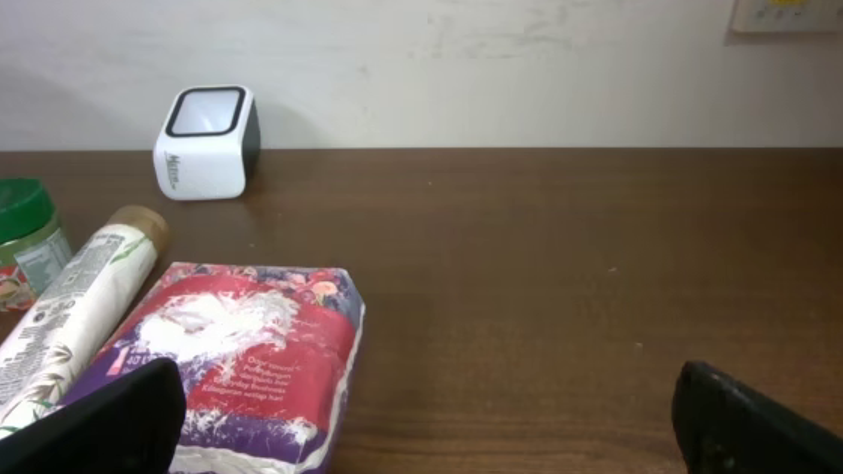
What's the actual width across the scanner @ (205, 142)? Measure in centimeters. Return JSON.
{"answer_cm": 10.4}

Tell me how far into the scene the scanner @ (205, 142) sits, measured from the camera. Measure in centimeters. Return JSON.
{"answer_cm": 49.5}

